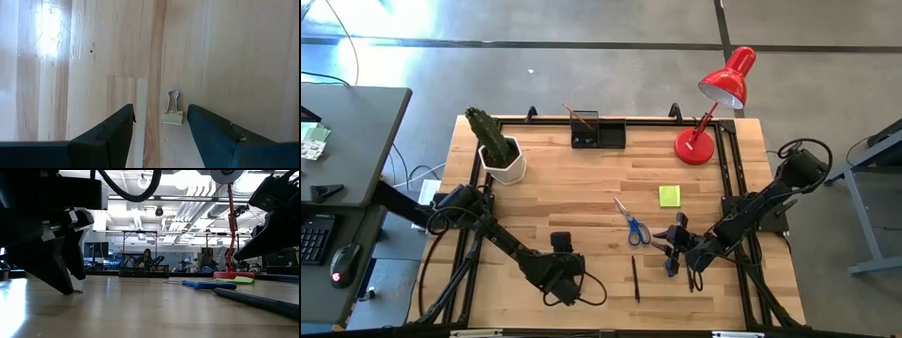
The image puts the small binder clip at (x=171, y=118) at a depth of 11.4 cm.
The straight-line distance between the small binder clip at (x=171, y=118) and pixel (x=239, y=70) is 5.7 cm.
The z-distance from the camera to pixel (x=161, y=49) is 11.8 cm.
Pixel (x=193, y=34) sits 10.9 cm from the camera.
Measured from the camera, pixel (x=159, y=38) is 11.8 cm away.
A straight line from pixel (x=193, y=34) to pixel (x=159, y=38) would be 2.6 cm long.
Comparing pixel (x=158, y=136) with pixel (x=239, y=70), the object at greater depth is pixel (x=158, y=136).
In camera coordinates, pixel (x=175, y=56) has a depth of 11.4 cm.
